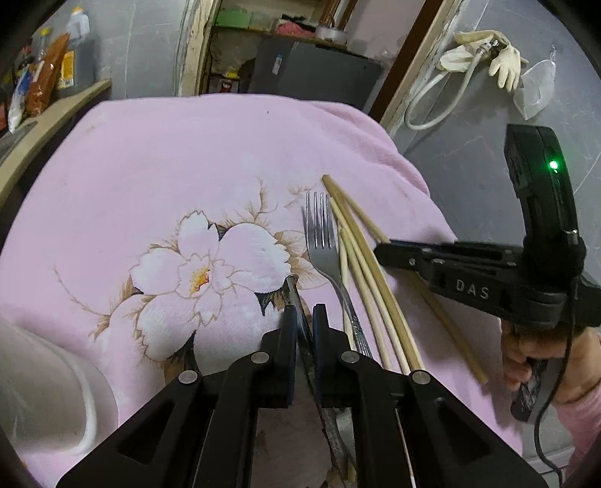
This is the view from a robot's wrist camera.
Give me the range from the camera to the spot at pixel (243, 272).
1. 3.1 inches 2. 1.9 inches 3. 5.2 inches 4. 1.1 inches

3

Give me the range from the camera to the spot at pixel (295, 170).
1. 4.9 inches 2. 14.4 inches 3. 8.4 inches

3

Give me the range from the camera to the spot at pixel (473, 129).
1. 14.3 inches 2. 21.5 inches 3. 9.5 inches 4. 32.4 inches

2

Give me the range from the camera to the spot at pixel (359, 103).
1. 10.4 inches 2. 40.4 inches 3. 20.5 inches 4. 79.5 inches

2

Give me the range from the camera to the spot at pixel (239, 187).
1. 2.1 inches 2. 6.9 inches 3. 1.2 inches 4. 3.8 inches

2

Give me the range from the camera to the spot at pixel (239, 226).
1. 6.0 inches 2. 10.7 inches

1

